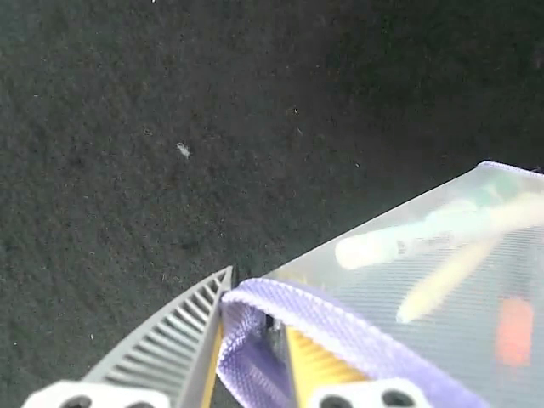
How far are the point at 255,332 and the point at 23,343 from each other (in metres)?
0.265

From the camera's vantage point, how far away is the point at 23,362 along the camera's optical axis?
301 millimetres

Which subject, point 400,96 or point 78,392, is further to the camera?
point 400,96

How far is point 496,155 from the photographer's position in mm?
233

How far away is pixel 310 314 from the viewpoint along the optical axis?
0.343ft

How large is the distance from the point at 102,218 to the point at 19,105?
90 mm

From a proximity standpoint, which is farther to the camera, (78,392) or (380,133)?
(380,133)

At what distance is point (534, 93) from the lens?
22.3 cm

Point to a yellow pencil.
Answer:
(450, 275)

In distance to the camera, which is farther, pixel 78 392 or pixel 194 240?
pixel 194 240

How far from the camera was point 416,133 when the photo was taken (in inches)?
9.23

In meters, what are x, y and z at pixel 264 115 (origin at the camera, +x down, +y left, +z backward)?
(-0.053, -0.001, -0.242)

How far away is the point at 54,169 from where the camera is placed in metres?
0.263

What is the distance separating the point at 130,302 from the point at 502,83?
27.9 centimetres

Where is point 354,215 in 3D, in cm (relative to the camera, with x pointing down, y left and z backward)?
(1.0, -5.9, -25.0)

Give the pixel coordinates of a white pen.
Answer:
[399, 242]

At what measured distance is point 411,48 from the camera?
0.226m

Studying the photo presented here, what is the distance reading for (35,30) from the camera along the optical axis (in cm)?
24.4

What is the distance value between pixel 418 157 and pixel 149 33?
182mm
